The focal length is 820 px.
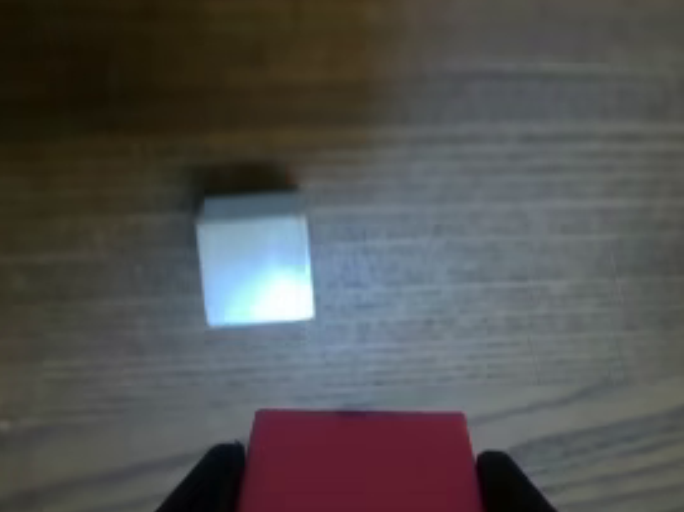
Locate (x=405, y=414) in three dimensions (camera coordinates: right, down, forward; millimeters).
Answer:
(8, 19, 99)

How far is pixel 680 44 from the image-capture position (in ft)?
0.704

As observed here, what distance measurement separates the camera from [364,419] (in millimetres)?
99

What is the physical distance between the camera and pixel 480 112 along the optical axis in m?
0.215

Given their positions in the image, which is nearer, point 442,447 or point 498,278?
point 442,447

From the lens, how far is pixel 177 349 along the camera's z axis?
8.91 inches

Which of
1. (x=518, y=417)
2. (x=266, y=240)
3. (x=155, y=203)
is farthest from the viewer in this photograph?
(x=518, y=417)

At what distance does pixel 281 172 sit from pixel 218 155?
0.017m

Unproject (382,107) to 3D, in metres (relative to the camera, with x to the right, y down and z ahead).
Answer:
(0.011, -0.039, 0.213)

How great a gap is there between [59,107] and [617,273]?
0.158 meters

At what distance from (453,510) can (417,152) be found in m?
0.143

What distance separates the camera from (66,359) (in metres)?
0.225

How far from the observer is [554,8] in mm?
209

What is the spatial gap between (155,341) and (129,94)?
0.067m

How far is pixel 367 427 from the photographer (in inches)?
3.84

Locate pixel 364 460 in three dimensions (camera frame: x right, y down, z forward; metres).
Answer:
(0.003, 0.022, 0.092)

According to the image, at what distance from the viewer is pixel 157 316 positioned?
0.223 metres

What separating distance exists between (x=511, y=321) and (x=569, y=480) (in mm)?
55

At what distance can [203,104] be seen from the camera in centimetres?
20.9

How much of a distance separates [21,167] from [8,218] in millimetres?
14

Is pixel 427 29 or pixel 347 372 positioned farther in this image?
pixel 347 372

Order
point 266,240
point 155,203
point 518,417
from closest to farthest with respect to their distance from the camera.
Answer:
point 266,240
point 155,203
point 518,417

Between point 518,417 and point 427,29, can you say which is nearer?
point 427,29
